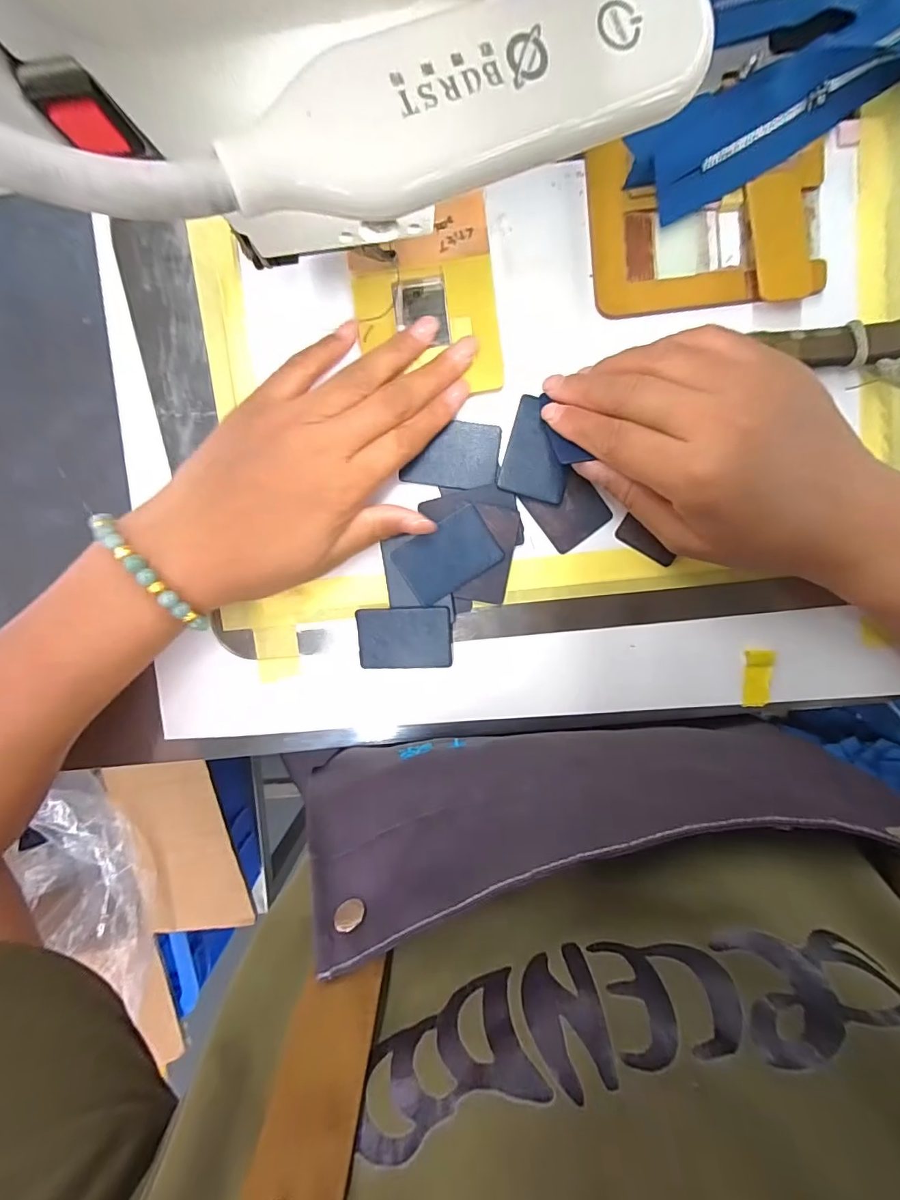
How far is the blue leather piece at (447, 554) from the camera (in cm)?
26.2
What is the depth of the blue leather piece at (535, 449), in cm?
25.8
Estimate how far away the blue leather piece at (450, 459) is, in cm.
25.9
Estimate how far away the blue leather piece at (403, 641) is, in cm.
27.2
